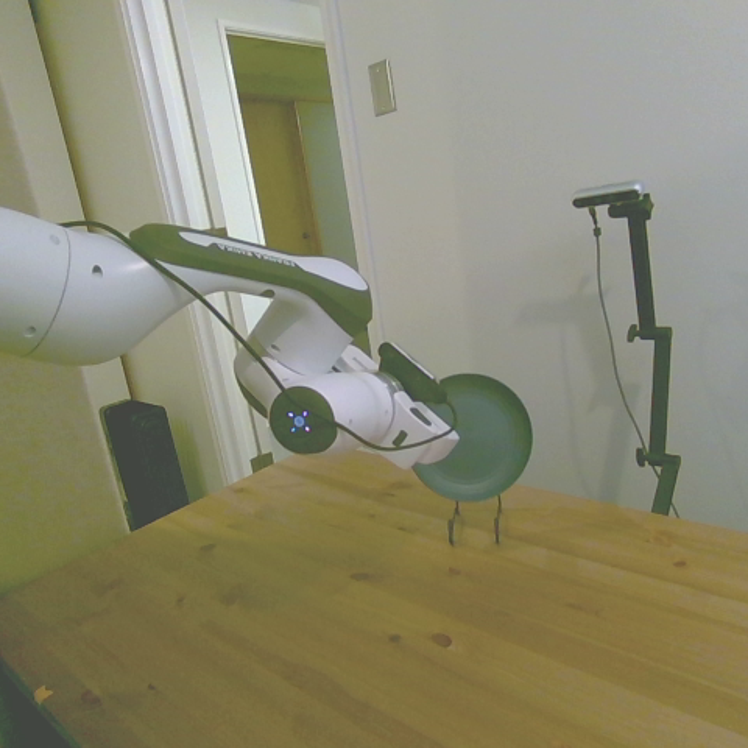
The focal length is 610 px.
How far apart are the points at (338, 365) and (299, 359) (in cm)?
13.8
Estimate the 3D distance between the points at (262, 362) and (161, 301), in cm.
14.8
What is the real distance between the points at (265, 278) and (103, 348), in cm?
15.2
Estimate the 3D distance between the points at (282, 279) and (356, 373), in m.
0.162
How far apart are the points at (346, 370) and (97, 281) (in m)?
0.346
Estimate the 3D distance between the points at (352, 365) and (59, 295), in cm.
36.7
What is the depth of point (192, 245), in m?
0.524
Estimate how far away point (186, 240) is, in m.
0.525
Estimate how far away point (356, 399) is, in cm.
62.1
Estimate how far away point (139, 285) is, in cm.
49.6
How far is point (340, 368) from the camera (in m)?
0.775
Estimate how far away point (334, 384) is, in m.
0.613
